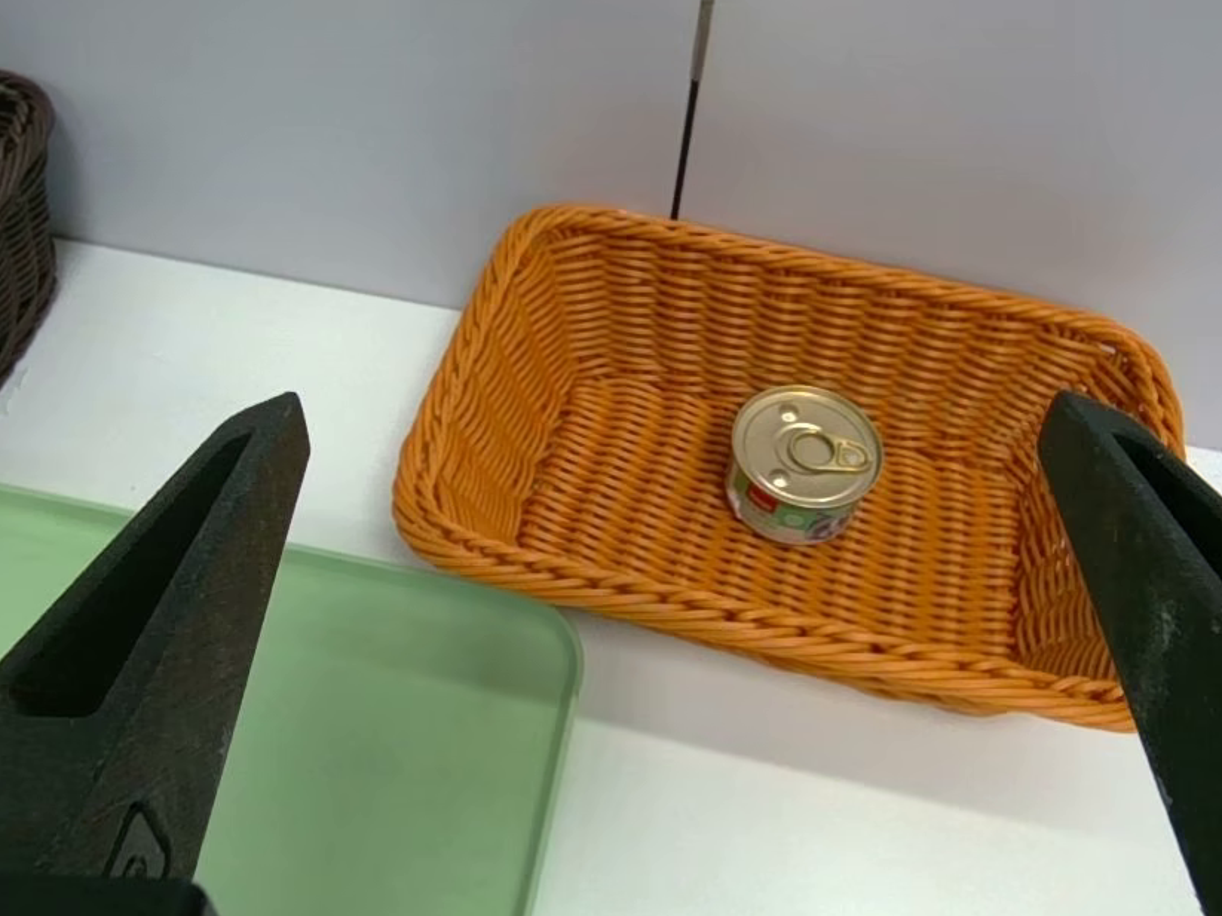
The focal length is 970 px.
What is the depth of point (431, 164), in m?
0.46
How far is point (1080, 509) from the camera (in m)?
0.11
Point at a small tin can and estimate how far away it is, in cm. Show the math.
Location: (806, 449)
Edge pixels: (795, 544), (813, 388)
Span in pixels = sqrt((813 - 795)^2 + (544 - 388)^2) = 157 px
Actual span: about 7.4 cm
Distance from the camera = focal length * actual span / span in pixels = 970 * 7.4 / 157 = 45.7 cm
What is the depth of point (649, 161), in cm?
43.3
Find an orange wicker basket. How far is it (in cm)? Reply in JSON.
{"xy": [642, 315], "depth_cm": 47.1}
